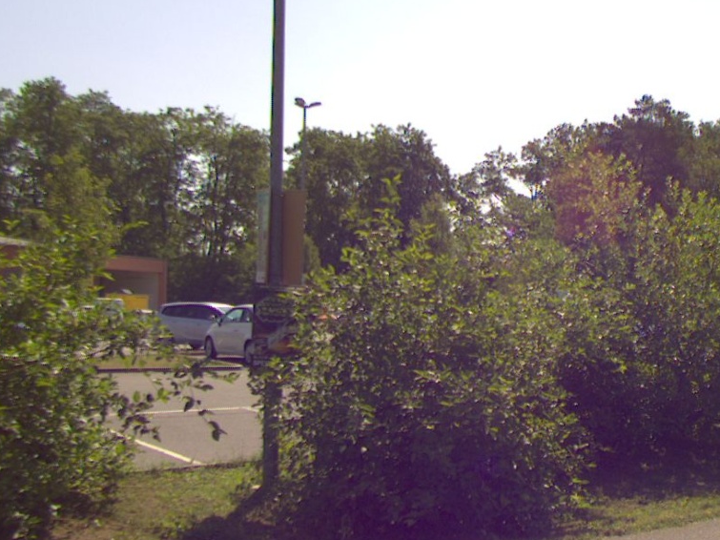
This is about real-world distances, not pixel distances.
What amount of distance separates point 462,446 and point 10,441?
3.46m

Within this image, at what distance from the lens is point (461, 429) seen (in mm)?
7714

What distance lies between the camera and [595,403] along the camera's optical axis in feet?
38.0

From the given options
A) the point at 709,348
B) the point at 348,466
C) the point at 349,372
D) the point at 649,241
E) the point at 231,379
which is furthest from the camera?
the point at 649,241

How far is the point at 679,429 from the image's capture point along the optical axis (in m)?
12.3

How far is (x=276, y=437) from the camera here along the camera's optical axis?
8.47 metres

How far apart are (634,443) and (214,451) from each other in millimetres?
5446

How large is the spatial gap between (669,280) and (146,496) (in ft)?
24.1

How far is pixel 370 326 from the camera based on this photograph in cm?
841

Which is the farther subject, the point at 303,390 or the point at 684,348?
the point at 684,348

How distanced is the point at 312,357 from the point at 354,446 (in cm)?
104

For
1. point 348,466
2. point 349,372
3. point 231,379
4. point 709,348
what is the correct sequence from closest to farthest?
point 231,379 < point 348,466 < point 349,372 < point 709,348

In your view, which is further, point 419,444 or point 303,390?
point 303,390

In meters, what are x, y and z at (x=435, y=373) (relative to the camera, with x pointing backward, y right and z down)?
(-7.36, 0.60, 0.78)

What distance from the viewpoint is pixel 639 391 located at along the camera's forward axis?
11.5m

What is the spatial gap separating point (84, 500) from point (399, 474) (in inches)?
107

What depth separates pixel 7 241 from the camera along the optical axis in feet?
26.1

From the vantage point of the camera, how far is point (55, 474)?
23.6ft

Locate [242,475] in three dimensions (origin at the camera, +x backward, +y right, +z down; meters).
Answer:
(-9.65, -1.15, 1.99)

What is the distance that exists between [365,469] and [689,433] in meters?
6.32

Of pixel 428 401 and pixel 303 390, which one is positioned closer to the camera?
pixel 428 401

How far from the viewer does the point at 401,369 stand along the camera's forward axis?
7.77 metres

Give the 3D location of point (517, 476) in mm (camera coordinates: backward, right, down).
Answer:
(-7873, 1348, 1686)
